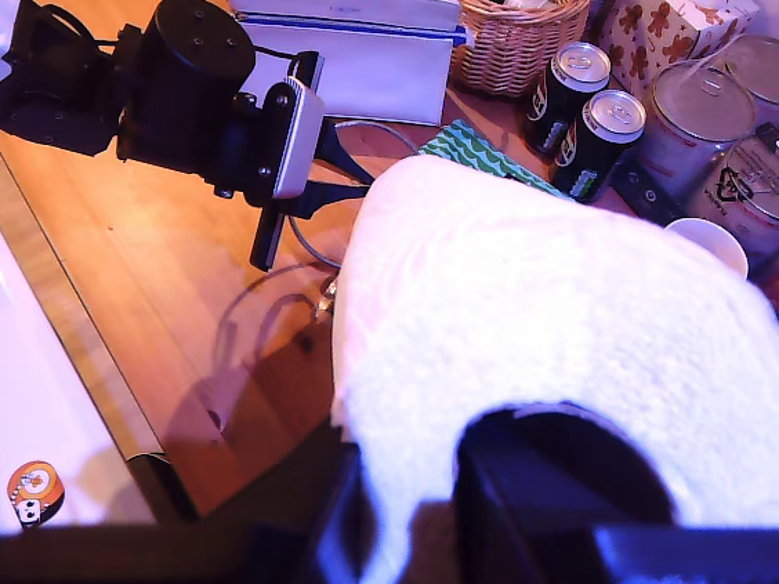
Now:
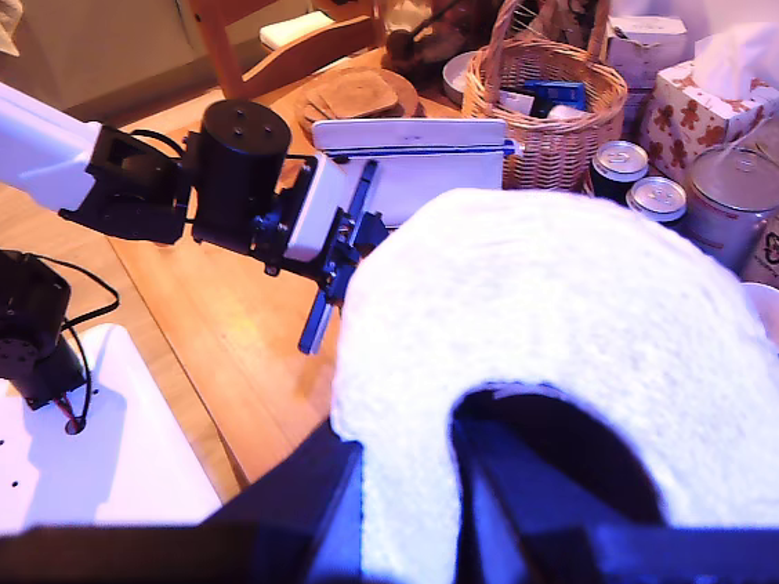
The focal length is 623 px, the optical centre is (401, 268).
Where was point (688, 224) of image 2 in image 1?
[643, 148]
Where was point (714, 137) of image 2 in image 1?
[681, 49]
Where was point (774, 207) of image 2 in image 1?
[734, 139]
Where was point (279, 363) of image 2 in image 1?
[177, 266]
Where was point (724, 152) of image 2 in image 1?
[691, 69]
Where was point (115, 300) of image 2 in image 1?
out of view
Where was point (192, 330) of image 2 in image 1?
[72, 218]
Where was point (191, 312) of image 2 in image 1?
[71, 196]
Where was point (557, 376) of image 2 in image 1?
moved
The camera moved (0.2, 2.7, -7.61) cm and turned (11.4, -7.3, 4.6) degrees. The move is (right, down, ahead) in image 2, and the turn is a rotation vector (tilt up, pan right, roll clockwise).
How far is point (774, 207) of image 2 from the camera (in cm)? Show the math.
Same point in image 1: (734, 139)
Lens distortion: small
With the camera's turn undone = (734, 139) rotated by (-11.4, 7.3, -4.6) degrees = (826, 229)
Shift in x = 826 - 774 = 52 px
Pixels from centre = 826 - 401 = 425 px
Depth = (focal length × move right - pixels from centre × move ahead) / shift = (623 × 0.2 - 425 × (-7.61)) / 52 = (124.6 - (-3234.25)) / 52 = 3358.85 / 52 = 64.6 cm
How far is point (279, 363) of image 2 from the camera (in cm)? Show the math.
Same point in image 1: (177, 266)
Lens distortion: small
With the camera's turn undone = (177, 266) rotated by (-11.4, 7.3, -4.6) degrees = (265, 404)
Shift in y = 404 - 363 = 41 px
Pixels from centre = 404 - 268 = 136 px
Depth = (focal length × move down - pixels from centre × move ahead) / shift = (623 × 2.7 - 136 × (-7.61)) / 41 = (1682.1 - (-1034.96)) / 41 = 2717.06 / 41 = 66.3 cm
